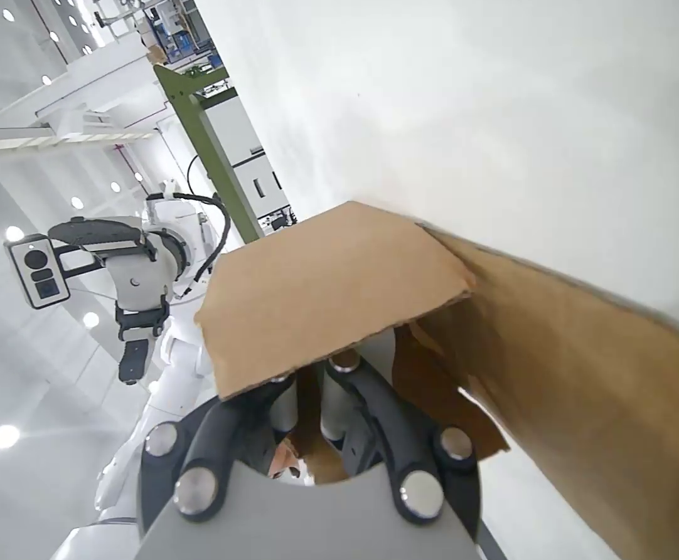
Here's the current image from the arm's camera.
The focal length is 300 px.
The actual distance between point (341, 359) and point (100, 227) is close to 20.7cm.
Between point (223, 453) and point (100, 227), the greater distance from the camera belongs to point (100, 227).
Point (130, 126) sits 604.6cm from the camera.
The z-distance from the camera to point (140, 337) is 24.8cm.
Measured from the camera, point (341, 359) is 8.5cm away.
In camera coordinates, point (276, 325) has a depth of 7.9cm.
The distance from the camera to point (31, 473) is 292.8cm.
